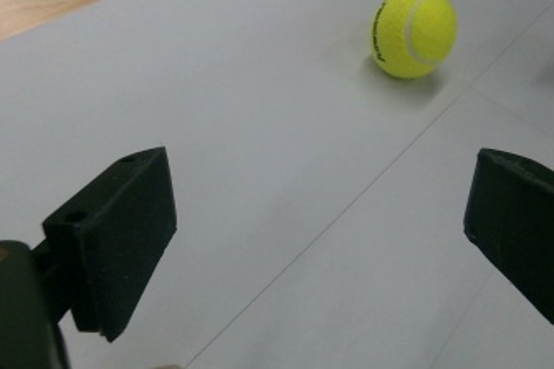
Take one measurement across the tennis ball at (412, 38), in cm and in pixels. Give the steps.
Real size ≈ 5.9 cm
Edges: (372, 38), (453, 38)
Apparent size = 453 - 372 = 81 px
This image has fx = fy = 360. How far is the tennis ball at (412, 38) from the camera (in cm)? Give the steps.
Distance from the camera = focal length * real size / apparent size = 360 * 5.9 / 81 = 26.2 cm
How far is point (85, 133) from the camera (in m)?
0.245
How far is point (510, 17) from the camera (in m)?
0.376
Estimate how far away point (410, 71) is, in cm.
28.0
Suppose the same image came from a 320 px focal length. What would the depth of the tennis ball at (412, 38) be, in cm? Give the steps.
Distance from the camera = focal length * real size / apparent size = 320 * 5.9 / 81 = 23.3 cm
